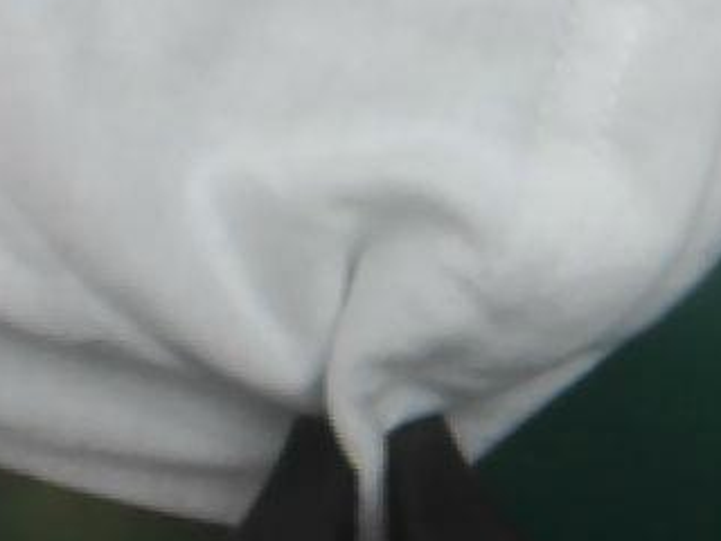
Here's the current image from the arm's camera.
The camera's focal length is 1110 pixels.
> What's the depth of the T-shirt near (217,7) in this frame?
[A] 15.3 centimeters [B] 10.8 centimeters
[B]
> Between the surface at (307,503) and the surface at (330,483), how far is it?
0.4 centimeters.
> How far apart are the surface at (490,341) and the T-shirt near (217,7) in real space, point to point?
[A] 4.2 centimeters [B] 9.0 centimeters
[A]
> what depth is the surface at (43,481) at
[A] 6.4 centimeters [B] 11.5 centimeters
[B]
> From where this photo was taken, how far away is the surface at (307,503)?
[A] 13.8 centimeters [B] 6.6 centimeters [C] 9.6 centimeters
[C]
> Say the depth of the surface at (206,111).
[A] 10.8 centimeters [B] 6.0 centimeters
[A]
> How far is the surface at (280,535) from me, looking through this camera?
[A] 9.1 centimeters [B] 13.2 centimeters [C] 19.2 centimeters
[A]
